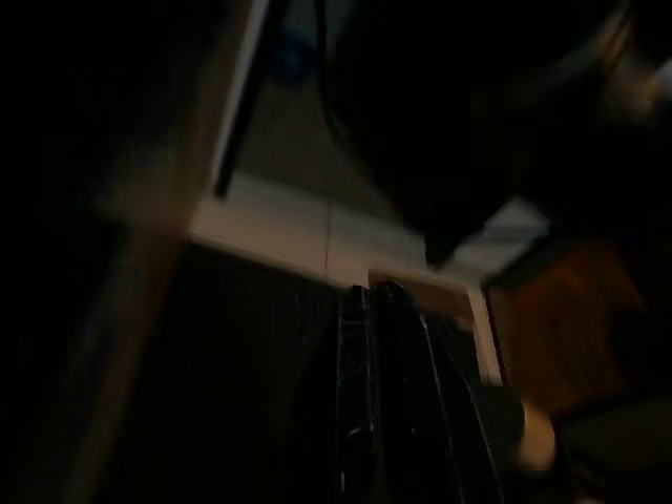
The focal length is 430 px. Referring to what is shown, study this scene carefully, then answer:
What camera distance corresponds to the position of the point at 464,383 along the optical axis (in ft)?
0.244

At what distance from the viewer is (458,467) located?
0.060 metres

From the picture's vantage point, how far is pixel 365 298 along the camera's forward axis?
0.303ft

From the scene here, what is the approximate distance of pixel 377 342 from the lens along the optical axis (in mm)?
80

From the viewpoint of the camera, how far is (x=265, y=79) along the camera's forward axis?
0.831 meters
